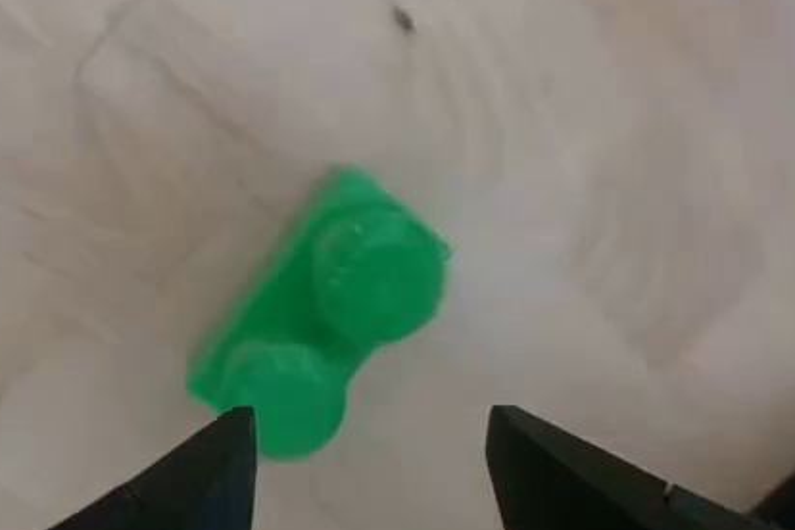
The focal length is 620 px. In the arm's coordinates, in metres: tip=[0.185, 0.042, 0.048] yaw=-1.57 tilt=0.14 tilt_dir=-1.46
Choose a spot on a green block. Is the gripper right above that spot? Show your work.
Green block: pixel (350, 283)
Going straight down, the gripper lands at: (331, 344)
Offset right in the picture ≈ 0.001 m
Offset up in the picture ≈ 0.019 m
Picture right, in the arm's axes = (cos(yaw), sin(yaw)) = (cos(-1.57), sin(-1.57)) = (0.001, -1.000)
Picture up, in the arm's axes = (-sin(yaw), cos(yaw)) = (1.000, 0.001)
Move = offset right × picture right + offset up × picture up = 0.001 × (0.001, -1.000) + 0.019 × (1.000, 0.001) = (0.019, -0.001) m
Goal = tip + move = (0.185, 0.042) + (0.019, -0.001) = (0.204, 0.041) m
Distance to move = √(0.019² + (-0.001)²) = 0.019 m
Lined up (within 0.02 m)? 0.019 < 0.02, so yes
